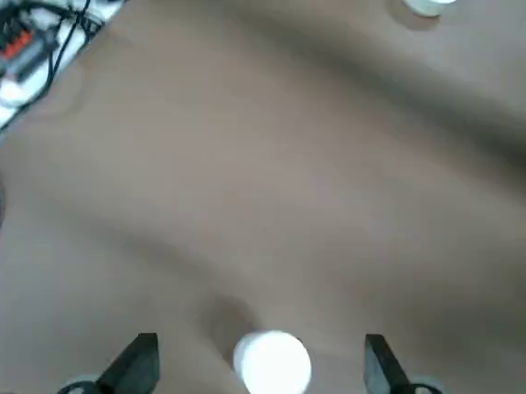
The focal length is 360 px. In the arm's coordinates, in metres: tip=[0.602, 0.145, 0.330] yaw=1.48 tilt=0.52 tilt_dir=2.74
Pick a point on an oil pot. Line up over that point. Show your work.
Oil pot: pixel (275, 368)
Going straight down, the gripper lands at: (243, 350)
Gap right in the picture ≈ 0.025 m
Gap up in the picture ≈ -0.015 m
Picture right, in the arm's axes = (cos(yaw), sin(yaw)) = (cos(1.48), sin(1.48)) = (0.091, 0.996)
Picture up, in the arm's axes = (-sin(yaw), cos(yaw)) = (-0.996, 0.091)
Move = gap right × picture right + gap up × picture up = 0.025 × (0.091, 0.996) + (-0.015) × (-0.996, 0.091) = (0.017, 0.024) m
Goal = tip + move = (0.602, 0.145) + (0.017, 0.024) = (0.619, 0.169) m
Distance to move = √(0.017² + 0.024²) = 0.029 m
Lined up before the move (within 0.02 m)? 0.029 ≥ 0.02, so no
